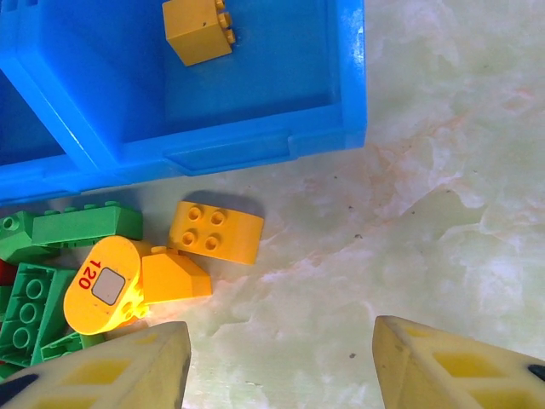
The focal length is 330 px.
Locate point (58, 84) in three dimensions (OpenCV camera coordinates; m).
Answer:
(-0.103, -0.057, 0.156)

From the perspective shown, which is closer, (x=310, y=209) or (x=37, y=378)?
(x=37, y=378)

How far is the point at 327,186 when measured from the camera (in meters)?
0.222

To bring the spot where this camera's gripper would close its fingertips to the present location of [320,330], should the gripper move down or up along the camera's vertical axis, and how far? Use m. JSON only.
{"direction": "down", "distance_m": 0.041}

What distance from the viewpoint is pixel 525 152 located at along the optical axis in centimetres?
20.2

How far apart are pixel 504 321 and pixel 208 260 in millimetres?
183

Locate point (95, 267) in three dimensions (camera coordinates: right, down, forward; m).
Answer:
(-0.113, 0.040, 0.208)

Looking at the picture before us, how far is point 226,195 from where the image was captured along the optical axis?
0.770ft

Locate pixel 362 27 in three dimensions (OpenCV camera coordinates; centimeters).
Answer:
(3.6, -7.2, 13.4)

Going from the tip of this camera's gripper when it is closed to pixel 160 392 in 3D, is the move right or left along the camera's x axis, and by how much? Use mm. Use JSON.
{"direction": "left", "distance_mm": 27}

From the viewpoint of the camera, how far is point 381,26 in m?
0.237

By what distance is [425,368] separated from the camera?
6.3 centimetres

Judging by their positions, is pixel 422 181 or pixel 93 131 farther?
pixel 422 181

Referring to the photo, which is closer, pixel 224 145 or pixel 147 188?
pixel 224 145

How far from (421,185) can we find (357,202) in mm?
41

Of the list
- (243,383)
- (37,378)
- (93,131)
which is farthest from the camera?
(243,383)

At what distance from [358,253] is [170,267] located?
116 mm

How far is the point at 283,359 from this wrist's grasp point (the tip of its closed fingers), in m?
0.127

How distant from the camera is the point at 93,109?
0.575 ft

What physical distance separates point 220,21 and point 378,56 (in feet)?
0.373

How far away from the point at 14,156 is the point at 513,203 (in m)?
0.372

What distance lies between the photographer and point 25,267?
23.1 cm

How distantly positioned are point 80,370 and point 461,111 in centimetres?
23.8

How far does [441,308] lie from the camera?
194mm

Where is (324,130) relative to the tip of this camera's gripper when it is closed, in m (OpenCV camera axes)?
(0.024, -0.075, 0.079)

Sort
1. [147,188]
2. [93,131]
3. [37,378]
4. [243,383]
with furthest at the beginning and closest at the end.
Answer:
[147,188]
[243,383]
[93,131]
[37,378]

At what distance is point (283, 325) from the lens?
0.209 meters
